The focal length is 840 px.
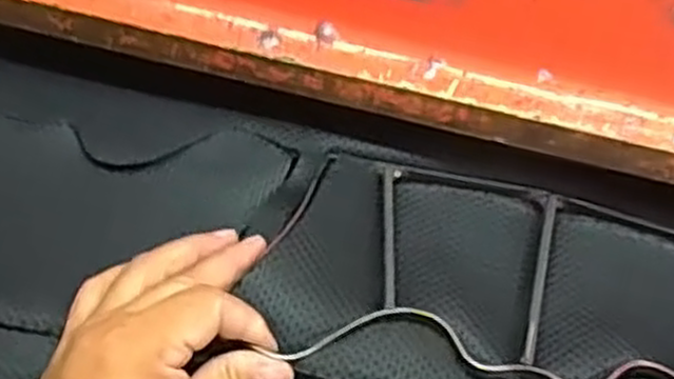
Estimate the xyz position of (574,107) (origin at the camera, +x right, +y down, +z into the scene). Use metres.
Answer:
(0.112, -0.039, 0.397)

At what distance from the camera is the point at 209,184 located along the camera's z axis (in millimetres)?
428

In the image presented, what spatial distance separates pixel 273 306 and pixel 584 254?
0.527 feet

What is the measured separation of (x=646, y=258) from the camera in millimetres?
422

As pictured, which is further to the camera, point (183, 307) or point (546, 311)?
point (546, 311)

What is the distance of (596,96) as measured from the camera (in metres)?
0.40

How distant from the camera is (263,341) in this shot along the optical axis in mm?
362

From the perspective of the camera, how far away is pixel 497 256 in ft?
1.38

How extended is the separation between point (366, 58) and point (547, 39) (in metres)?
0.09

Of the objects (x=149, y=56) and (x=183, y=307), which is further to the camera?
(x=149, y=56)

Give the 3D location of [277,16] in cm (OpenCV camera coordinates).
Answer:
(-2.9, -8.6, 41.8)

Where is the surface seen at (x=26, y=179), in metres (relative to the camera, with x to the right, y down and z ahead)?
(-0.157, -0.005, 0.424)

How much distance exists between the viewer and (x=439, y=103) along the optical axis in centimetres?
40.3

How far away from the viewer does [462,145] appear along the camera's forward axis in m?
0.66

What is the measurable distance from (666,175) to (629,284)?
5.7 cm

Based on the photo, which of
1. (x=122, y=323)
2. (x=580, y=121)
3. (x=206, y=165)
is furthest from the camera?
(x=206, y=165)

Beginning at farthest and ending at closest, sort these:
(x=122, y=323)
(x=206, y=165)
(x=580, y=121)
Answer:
(x=206, y=165) > (x=580, y=121) > (x=122, y=323)

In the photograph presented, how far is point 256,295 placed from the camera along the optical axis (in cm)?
38.3

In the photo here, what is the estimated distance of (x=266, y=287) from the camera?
0.39m

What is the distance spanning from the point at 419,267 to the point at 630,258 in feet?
0.35

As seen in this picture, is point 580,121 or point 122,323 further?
point 580,121

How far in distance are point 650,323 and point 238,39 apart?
24.2 centimetres

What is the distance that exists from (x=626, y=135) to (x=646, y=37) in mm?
47
